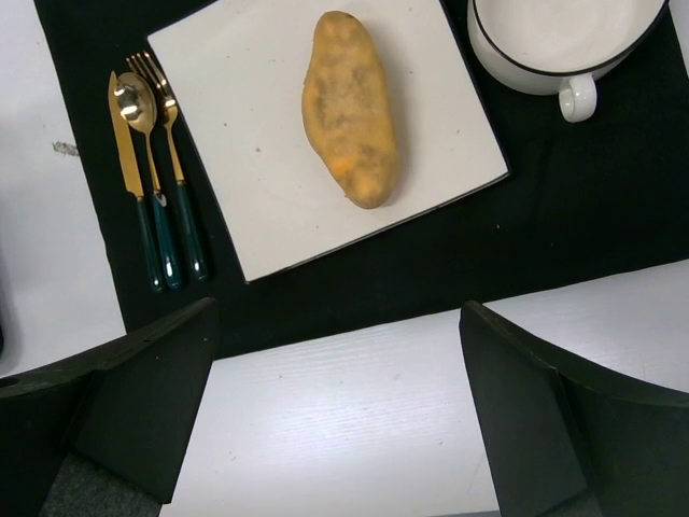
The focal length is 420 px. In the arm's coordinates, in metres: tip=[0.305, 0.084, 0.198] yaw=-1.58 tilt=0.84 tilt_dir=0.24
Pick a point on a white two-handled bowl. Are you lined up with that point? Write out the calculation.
White two-handled bowl: at (544, 47)
Going straight down, the gripper lands at: (409, 266)
Offset right in the image: about 0.090 m
Offset up in the image: about 0.150 m
Image right, in the arm's axes = (cos(yaw), sin(yaw)) = (cos(-1.58), sin(-1.58)) = (-0.009, -1.000)
Image up, in the arm's axes = (-sin(yaw), cos(yaw)) = (1.000, -0.009)
Move = offset right * image right + offset up * image up = 0.090 * (-0.009, -1.000) + 0.150 * (1.000, -0.009) = (0.149, -0.091) m
New position = tip + move = (0.305, 0.084) + (0.149, -0.091) = (0.454, -0.007) m
Length of the move = sqrt(0.149^2 + (-0.091)^2) = 0.175 m
Lined up (within 0.02 m)? 0.175 >= 0.02, so no
